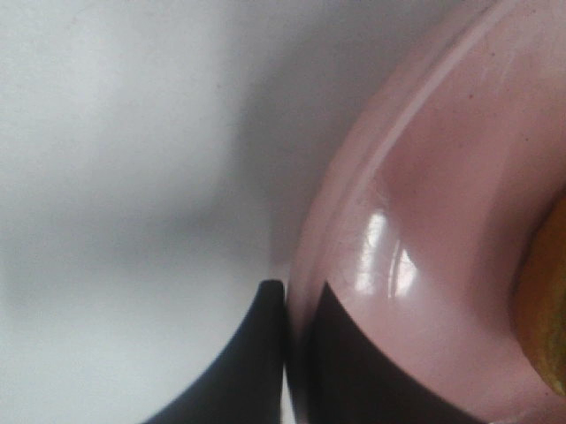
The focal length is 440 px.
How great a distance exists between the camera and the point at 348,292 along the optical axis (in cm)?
12.8

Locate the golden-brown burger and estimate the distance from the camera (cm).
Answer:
[546, 300], 13.7 cm

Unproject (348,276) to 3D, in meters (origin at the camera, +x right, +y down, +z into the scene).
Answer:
(0.018, 0.023, 0.126)

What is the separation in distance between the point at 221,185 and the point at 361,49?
0.052 m

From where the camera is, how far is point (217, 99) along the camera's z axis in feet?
0.366

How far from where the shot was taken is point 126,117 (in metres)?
0.107

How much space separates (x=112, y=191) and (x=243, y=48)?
4.9 cm

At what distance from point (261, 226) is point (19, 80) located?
0.070 metres

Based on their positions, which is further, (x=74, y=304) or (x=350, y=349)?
(x=74, y=304)

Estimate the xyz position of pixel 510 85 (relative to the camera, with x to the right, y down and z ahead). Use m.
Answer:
(0.061, -0.030, 0.121)

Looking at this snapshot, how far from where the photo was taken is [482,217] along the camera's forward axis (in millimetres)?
136

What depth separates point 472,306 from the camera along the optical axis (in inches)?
5.76

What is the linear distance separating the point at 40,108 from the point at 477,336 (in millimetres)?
146

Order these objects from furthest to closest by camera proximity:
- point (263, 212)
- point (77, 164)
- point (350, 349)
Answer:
point (263, 212), point (77, 164), point (350, 349)

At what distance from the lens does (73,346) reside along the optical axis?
0.131 m

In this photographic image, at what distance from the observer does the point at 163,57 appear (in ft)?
0.341

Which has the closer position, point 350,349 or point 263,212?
point 350,349

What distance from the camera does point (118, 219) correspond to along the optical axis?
0.387 feet
